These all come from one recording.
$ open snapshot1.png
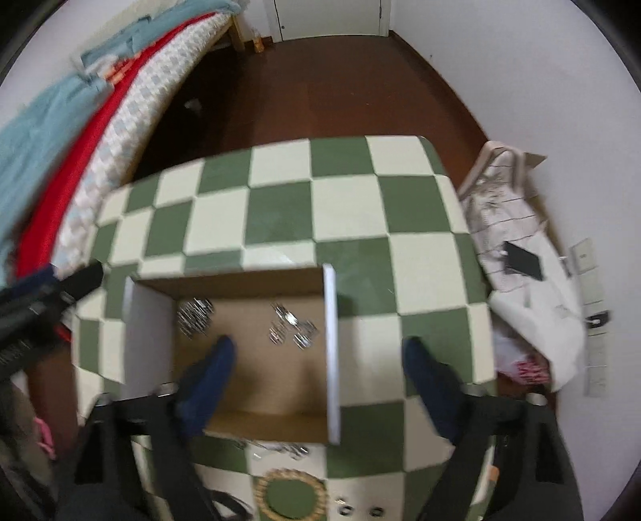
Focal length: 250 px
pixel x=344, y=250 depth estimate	23.8 centimeters
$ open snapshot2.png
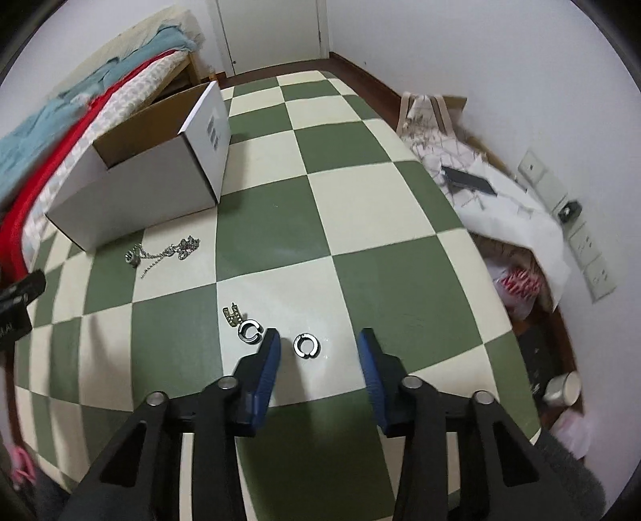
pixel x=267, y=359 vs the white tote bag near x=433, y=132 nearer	pixel x=267, y=359
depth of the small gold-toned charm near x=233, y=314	13.6 centimeters
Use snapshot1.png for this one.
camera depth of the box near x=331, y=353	14.3 centimeters
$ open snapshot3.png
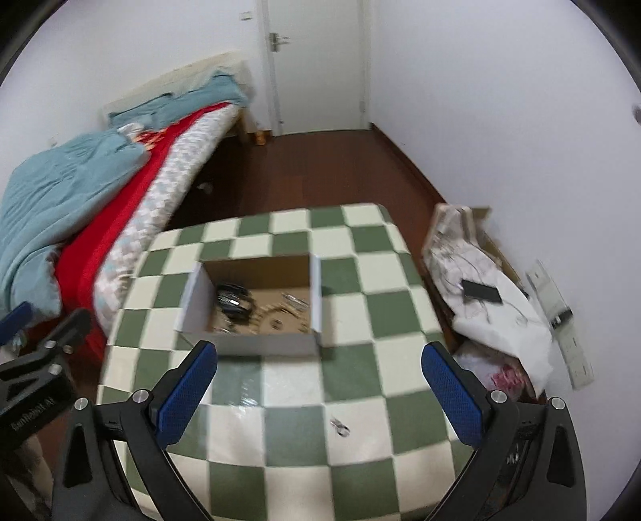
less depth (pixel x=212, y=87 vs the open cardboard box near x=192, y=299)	the open cardboard box near x=192, y=299
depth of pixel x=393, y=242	43.8 centimeters
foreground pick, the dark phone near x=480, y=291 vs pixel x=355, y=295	pixel x=355, y=295
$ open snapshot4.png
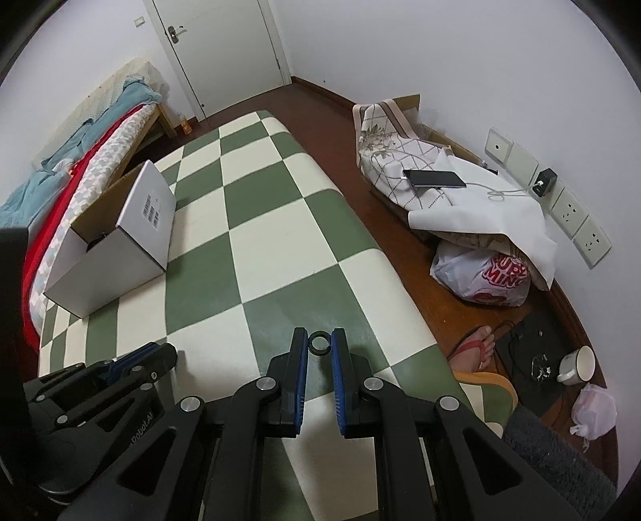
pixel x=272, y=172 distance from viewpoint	24.8 centimeters
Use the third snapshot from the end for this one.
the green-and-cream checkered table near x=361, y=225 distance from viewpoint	16.0 centimeters
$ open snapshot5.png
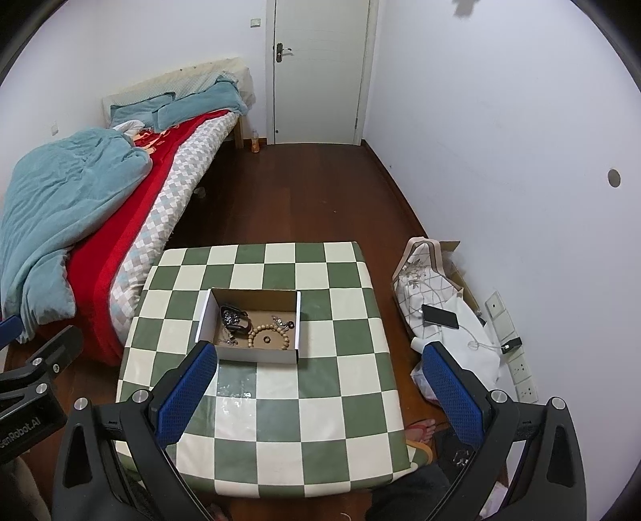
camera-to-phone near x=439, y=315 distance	78.3 centimeters
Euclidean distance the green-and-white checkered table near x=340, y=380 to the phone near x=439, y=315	53.3 centimeters
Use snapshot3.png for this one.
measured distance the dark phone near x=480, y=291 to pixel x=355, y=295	49.9 centimeters
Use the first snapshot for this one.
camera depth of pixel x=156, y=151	94.6 centimeters
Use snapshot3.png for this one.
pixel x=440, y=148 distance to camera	105.7 centimeters
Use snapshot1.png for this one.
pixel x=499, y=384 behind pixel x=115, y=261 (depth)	26.5 centimeters
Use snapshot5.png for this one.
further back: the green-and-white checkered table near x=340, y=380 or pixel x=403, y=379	pixel x=403, y=379
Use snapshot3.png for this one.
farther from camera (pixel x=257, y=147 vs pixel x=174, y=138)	pixel x=257, y=147
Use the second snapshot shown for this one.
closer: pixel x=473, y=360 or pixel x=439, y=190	pixel x=473, y=360
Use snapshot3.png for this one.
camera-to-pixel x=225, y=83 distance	140.1 centimeters
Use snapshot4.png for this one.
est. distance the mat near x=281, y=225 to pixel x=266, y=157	12.2 centimeters
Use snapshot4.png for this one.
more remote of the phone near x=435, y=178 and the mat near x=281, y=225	the phone
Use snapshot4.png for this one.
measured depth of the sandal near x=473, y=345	45.7 centimeters
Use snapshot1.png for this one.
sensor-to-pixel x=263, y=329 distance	21.9 centimeters
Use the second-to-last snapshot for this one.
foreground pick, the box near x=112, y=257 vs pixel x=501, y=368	the box near x=112, y=257
